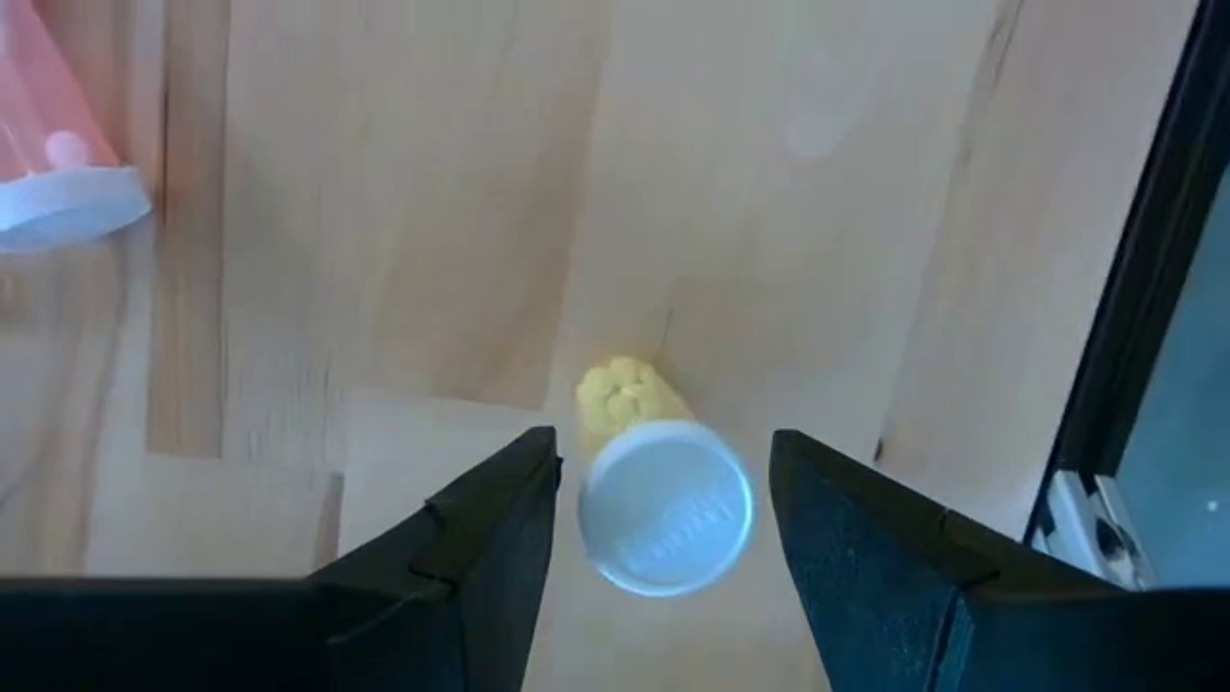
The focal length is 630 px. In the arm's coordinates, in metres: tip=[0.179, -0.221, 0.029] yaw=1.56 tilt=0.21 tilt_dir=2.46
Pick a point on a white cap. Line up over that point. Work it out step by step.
White cap: pixel (664, 510)
Where the gripper would land: (676, 459)
Error right in the image ≈ -0.005 m
Error up in the image ≈ -0.003 m
Image right, in the arm's axes = (cos(yaw), sin(yaw)) = (cos(1.56), sin(1.56)) = (0.011, 1.000)
Image up, in the arm's axes = (-sin(yaw), cos(yaw)) = (-1.000, 0.011)
Move = error right × image right + error up × image up = -0.005 × (0.011, 1.000) + (-0.003) × (-1.000, 0.011) = (0.003, -0.005) m
New position = tip + move = (0.179, -0.221) + (0.003, -0.005) = (0.182, -0.226) m
Length of the move = √(0.003² + (-0.005)²) = 0.006 m
Already lined up (within 0.02 m)? 0.006 < 0.02, so yes
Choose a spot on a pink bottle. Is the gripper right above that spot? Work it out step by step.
Pink bottle: pixel (73, 195)
Where the gripper would land: (676, 459)
Error right in the image ≈ -0.108 m
Error up in the image ≈ 0.047 m
Image right, in the arm's axes = (cos(yaw), sin(yaw)) = (cos(1.56), sin(1.56)) = (0.011, 1.000)
Image up, in the arm's axes = (-sin(yaw), cos(yaw)) = (-1.000, 0.011)
Move = error right × image right + error up × image up = -0.108 × (0.011, 1.000) + 0.047 × (-1.000, 0.011) = (-0.048, -0.107) m
New position = tip + move = (0.179, -0.221) + (-0.048, -0.107) = (0.131, -0.328) m
Length of the move = √((-0.048)² + (-0.107)²) = 0.117 m
Lined up (within 0.02 m)? 0.117 ≥ 0.02, so no
